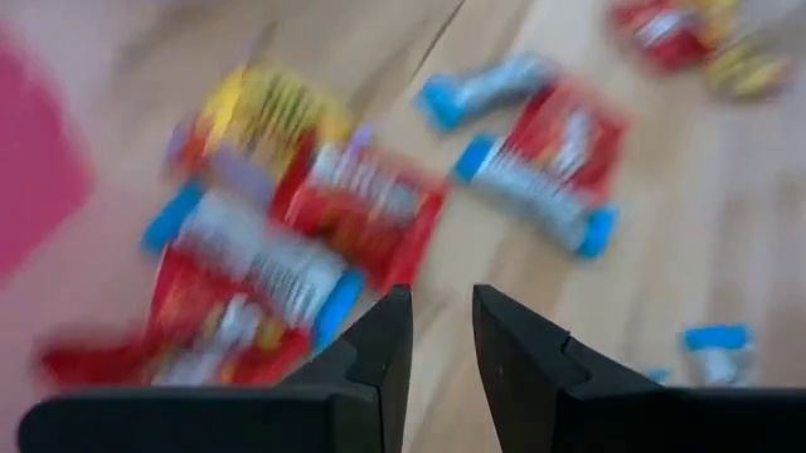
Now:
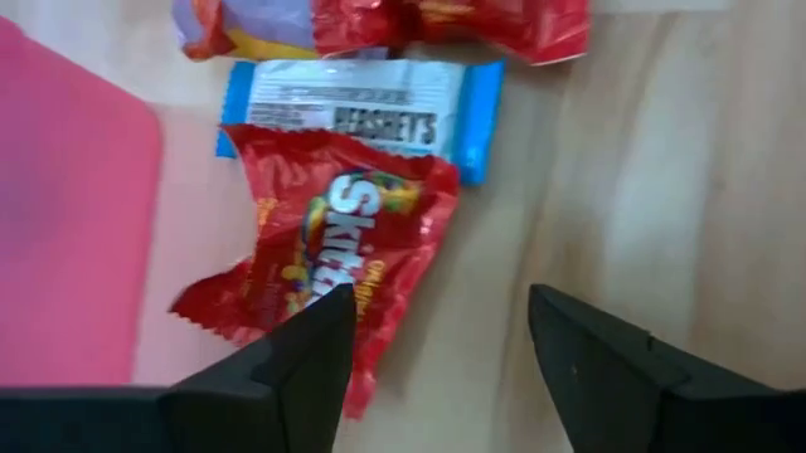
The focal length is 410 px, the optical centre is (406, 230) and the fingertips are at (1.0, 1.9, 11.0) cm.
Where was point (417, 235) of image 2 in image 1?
[271, 364]
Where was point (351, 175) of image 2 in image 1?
[248, 301]
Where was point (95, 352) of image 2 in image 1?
out of view
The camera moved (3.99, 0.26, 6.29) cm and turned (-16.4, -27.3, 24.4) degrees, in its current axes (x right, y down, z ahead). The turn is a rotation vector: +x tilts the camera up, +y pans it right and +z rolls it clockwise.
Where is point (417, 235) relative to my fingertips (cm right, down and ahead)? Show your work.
Same point in image 1: (271, 364)
Lens distortion: small
Without the rotation = (271, 364) rotated by (16.4, 27.3, -24.4) degrees = (507, 242)
Parallax in x = 507 - 417 = 90 px
Pixels from centre = 507 - 406 = 101 px
Depth = (focal length * move right - pixels from centre * move ahead) / parallax = (410 * 3.99 - 101 * 6.29) / 90 = (1635.9 - 635.29) / 90 = 1000.61 / 90 = 11.1 cm
Right of the camera = (x - centre x) * depth / focal length = (417 - 406) * 11.1 / 410 = 0.3 cm
Down from the camera = (y - centre y) * depth / focal length = (235 - 230) * 11.1 / 410 = 0.1 cm
From the fingertips = (right, down, depth) - fingertips = (0.3, 0.1, 11.1) - (1.0, 1.9, 11.0) = (-0.7, -1.8, 0.1) cm
If I closed now, would that point be between the fingertips? maybe
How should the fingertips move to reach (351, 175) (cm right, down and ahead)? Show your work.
Same point in image 1: (248, 301)
Lens distortion: small
Without the rotation = (248, 301) rotated by (16.4, 27.3, -24.4) degrees = (463, 198)
Parallax in x = 463 - 351 = 112 px
Pixels from centre = 463 - 406 = 57 px
Depth = (focal length * move right - pixels from centre * move ahead) / parallax = (410 * 3.99 - 57 * 6.29) / 112 = (1635.9 - 358.53) / 112 = 1277.37 / 112 = 11.4 cm
Right of the camera = (x - centre x) * depth / focal length = (351 - 406) * 11.4 / 410 = -1.5 cm
Down from the camera = (y - centre y) * depth / focal length = (175 - 230) * 11.4 / 410 = -1.5 cm
From the fingertips = (right, down, depth) - fingertips = (-1.5, -1.5, 11.4) - (1.0, 1.9, 11.0) = (-2.5, -3.4, 0.4) cm
If I closed now, would that point be between the fingertips? no
